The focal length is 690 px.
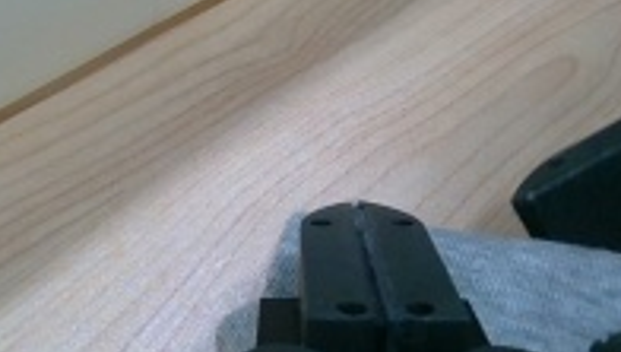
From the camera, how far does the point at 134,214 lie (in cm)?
14.5

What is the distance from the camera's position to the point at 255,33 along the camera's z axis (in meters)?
0.193

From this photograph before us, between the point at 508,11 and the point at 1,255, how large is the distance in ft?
0.520

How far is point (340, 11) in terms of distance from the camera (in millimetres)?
205

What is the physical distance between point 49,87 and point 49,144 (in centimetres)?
1.7

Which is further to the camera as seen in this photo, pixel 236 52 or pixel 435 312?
pixel 236 52

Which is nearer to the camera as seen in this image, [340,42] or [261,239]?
[261,239]

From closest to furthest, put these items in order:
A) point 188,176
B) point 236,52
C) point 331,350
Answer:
point 331,350
point 188,176
point 236,52

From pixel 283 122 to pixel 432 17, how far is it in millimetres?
66

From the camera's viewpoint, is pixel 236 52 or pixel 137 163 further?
pixel 236 52

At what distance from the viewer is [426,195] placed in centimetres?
15.6

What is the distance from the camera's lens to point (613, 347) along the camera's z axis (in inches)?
3.30

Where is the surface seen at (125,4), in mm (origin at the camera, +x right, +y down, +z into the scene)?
(-45, -41, 169)

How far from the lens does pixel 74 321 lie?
0.126 meters

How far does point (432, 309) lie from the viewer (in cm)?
8.0

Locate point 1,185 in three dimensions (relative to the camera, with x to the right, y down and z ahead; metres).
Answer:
(-0.067, 0.002, 0.146)

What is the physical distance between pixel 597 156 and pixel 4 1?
119mm

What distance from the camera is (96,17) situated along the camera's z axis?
16.4 centimetres

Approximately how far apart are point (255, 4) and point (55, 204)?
0.089m

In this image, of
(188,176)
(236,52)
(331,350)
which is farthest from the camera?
(236,52)

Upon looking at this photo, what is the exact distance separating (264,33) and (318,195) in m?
0.061

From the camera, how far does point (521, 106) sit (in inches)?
7.16

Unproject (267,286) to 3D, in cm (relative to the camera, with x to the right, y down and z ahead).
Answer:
(-0.8, 2.1, 12.8)
